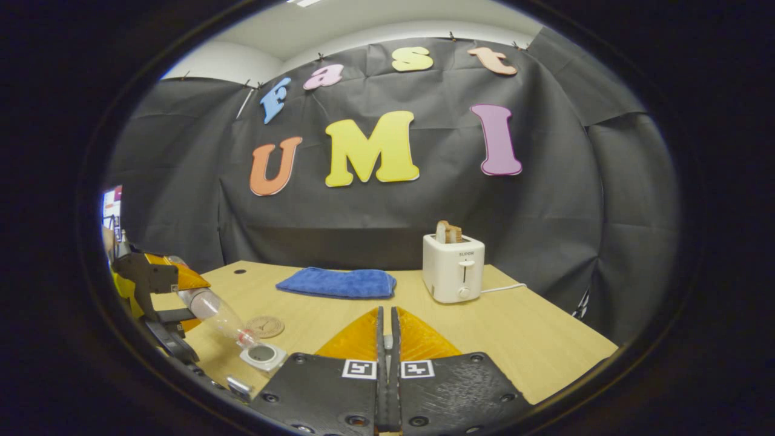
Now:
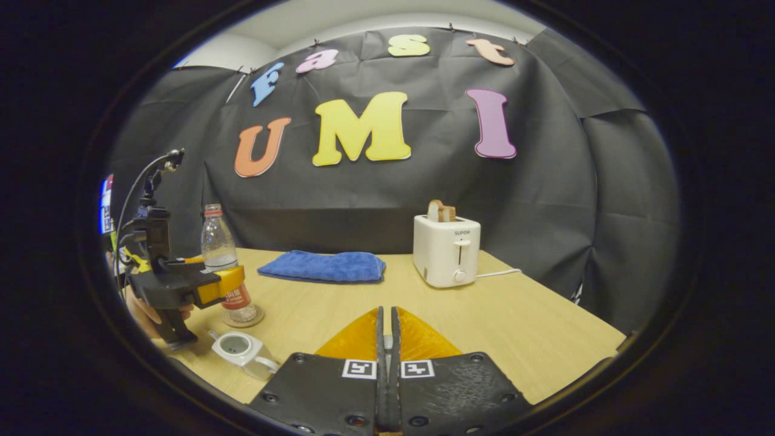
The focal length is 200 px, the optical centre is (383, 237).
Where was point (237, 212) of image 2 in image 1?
[253, 229]
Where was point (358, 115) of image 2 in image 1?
[367, 136]
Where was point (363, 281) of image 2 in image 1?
[375, 297]
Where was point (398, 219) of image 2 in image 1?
[408, 237]
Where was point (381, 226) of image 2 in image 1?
[392, 244]
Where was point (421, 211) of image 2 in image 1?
[430, 230]
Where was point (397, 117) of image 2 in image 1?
[405, 138]
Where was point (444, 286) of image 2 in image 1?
[449, 301]
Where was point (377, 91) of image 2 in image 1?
[384, 110]
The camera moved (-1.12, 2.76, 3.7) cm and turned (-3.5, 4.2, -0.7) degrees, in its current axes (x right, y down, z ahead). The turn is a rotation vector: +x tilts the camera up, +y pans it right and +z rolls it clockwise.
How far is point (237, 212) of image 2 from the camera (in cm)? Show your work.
In image 1: (253, 229)
Lens distortion: too large to triangulate
Estimated depth ≈ 80.1 cm
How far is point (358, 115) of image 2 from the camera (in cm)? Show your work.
In image 1: (367, 136)
Lens distortion: too large to triangulate
Estimated depth ≈ 61.9 cm
